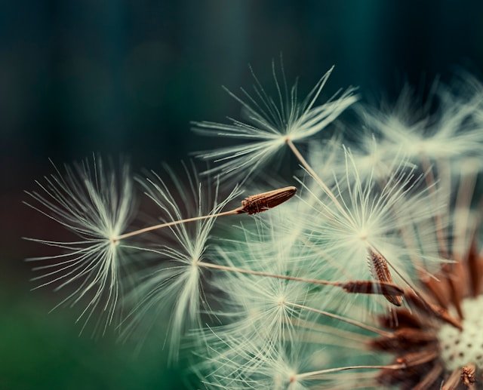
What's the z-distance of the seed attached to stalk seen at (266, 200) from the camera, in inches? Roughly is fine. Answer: 2 in.
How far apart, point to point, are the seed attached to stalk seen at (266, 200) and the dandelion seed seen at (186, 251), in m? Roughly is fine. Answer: 0.01 m.
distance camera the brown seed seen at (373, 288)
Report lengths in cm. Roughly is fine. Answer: 6 cm.
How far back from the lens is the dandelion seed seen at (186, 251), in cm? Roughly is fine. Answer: 6 cm.
